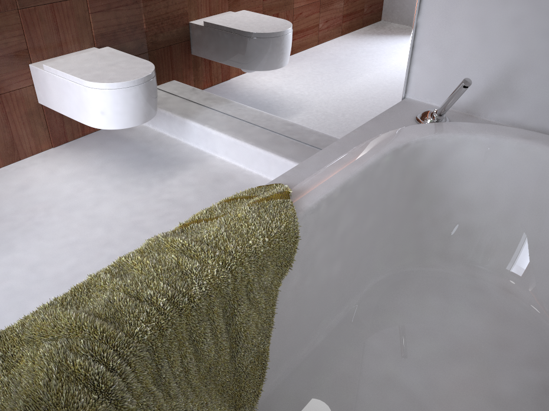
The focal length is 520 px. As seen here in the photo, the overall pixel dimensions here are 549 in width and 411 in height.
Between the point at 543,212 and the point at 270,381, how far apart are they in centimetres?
94

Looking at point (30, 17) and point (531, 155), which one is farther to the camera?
point (30, 17)

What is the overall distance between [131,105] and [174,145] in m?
0.47

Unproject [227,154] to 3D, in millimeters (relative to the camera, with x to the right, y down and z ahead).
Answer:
(-213, -233, 2391)

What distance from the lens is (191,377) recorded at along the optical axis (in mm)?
980

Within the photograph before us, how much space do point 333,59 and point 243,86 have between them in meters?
0.52

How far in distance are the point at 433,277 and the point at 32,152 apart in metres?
1.85

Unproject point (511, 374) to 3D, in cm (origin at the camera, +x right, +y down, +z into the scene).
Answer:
(61, 44, 134)

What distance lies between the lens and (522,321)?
150 centimetres

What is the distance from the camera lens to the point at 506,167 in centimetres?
158

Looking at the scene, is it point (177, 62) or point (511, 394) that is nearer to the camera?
point (511, 394)

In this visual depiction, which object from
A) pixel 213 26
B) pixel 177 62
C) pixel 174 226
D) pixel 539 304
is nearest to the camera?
pixel 539 304

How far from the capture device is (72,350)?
2.75 ft

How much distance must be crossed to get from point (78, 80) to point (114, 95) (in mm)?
159

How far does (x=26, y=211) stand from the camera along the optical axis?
2049mm

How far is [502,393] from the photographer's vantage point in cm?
129

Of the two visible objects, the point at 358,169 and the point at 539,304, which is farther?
the point at 539,304

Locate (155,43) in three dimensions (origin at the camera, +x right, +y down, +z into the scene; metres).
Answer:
(-0.60, -0.82, 2.63)

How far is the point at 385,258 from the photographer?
1648 mm

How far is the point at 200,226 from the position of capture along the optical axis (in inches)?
45.2

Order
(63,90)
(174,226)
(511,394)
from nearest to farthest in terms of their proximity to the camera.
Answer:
(511,394) < (174,226) < (63,90)

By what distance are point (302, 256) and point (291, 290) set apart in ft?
0.29

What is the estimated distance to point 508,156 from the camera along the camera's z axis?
5.16ft
